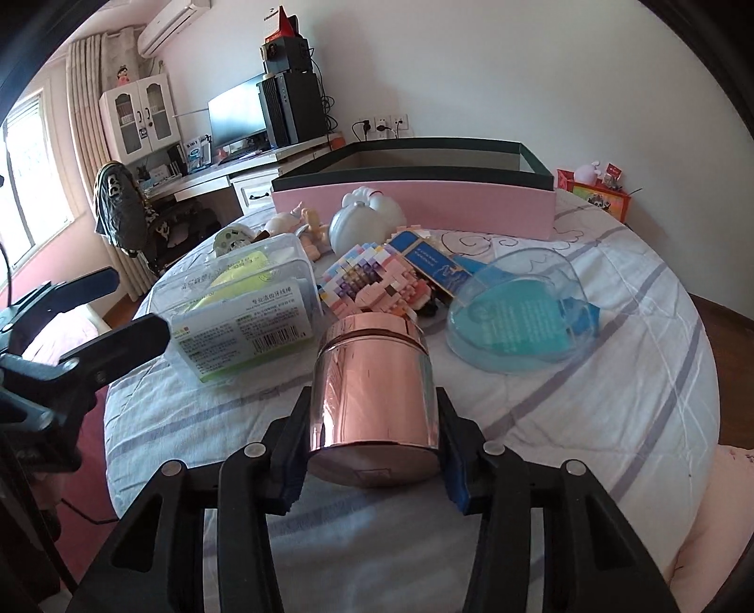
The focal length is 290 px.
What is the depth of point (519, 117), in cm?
93.3
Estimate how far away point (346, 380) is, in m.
0.085
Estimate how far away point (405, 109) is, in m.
1.114
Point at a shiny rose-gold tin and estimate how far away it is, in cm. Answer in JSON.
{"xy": [372, 413], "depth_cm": 7.6}
